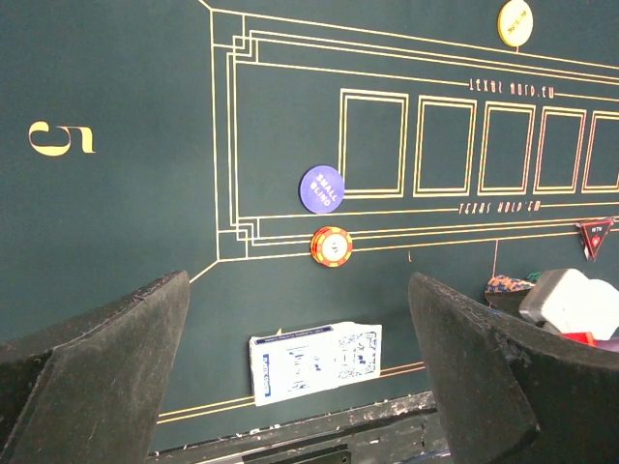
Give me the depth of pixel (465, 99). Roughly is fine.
42 centimetres.

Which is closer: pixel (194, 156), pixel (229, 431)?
Pixel (194, 156).

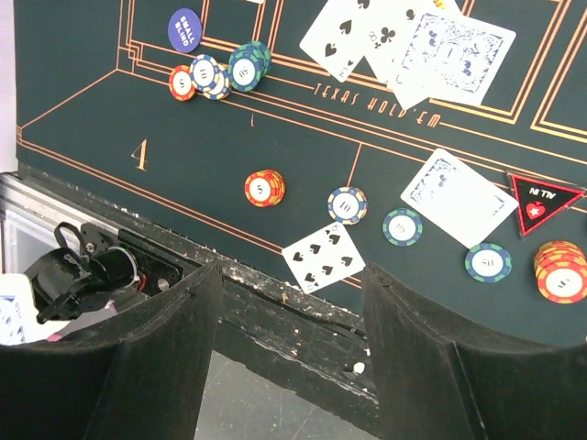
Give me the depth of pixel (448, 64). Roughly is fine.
33 centimetres.

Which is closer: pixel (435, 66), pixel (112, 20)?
Pixel (435, 66).

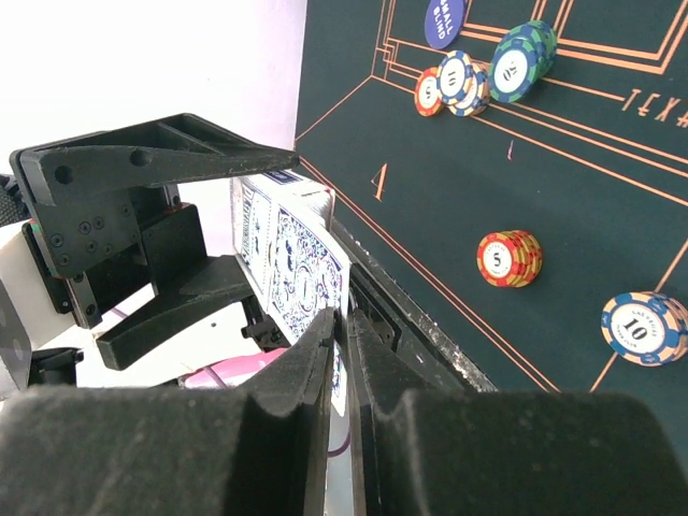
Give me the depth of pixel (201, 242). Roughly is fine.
27 centimetres.

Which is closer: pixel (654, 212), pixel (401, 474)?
Pixel (401, 474).

